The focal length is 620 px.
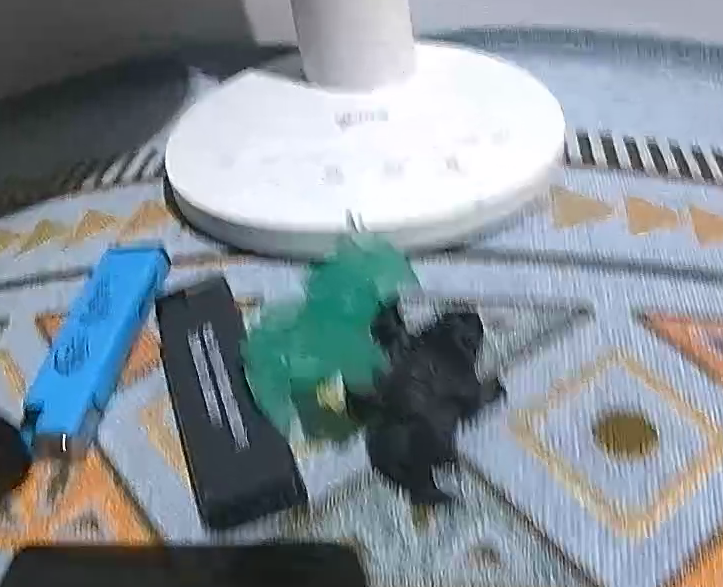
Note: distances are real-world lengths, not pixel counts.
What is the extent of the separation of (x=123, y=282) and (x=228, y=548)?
0.098 m

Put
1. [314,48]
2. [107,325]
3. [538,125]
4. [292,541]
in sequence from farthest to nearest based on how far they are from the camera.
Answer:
[314,48], [538,125], [107,325], [292,541]

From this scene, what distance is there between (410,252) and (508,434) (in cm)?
7.3

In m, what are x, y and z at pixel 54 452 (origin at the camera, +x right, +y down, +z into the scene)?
(-0.086, 0.041, 0.153)

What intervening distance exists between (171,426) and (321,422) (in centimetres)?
4.3

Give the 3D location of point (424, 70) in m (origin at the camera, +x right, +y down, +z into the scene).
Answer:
(0.029, -0.101, 0.264)

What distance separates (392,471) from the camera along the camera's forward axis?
14.4cm

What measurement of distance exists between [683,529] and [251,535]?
10.4 cm

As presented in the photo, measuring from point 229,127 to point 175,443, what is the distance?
142mm

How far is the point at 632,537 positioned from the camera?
4.90 inches

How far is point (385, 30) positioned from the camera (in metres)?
0.242

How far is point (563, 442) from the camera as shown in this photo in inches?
5.71

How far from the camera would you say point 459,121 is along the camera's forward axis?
22.8 cm

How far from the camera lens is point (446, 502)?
0.136m

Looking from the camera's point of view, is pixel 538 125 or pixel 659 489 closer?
pixel 659 489

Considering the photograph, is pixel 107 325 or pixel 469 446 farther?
pixel 107 325

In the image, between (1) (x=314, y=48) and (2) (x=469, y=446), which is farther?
(1) (x=314, y=48)

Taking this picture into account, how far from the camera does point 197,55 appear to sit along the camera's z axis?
335mm

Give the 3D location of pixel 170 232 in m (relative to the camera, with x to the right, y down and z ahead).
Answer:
(-0.071, -0.025, 0.226)

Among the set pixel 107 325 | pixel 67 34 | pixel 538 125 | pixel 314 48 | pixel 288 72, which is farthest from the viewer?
pixel 67 34

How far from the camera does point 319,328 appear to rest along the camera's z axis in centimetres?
14.0

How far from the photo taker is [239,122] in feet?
0.812

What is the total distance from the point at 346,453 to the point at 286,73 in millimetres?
197
